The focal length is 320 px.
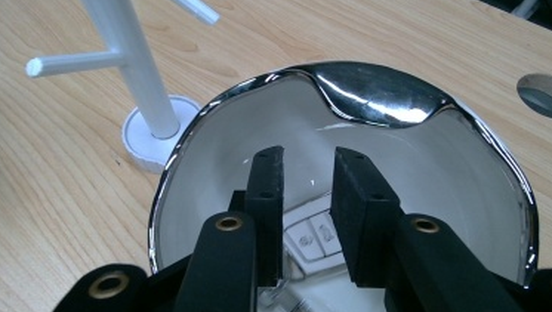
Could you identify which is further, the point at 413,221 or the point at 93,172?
the point at 93,172

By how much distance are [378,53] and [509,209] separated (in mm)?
211

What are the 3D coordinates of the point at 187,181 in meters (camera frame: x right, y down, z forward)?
(-0.036, 0.010, 0.133)

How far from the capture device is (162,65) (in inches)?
10.93

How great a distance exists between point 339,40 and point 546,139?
7.15 inches

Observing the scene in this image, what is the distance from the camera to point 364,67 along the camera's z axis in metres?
0.11

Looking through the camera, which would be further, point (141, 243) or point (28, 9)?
point (28, 9)

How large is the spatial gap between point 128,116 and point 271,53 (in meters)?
0.13

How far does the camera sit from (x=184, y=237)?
127mm

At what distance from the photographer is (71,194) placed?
8.45 inches

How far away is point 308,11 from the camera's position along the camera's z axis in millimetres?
317

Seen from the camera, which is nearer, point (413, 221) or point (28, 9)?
point (413, 221)

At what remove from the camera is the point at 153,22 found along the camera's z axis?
30.7 centimetres

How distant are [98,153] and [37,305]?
0.330ft

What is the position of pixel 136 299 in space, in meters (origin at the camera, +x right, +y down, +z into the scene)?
(-0.025, 0.025, 0.057)

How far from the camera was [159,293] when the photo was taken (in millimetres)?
64

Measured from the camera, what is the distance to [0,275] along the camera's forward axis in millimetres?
188
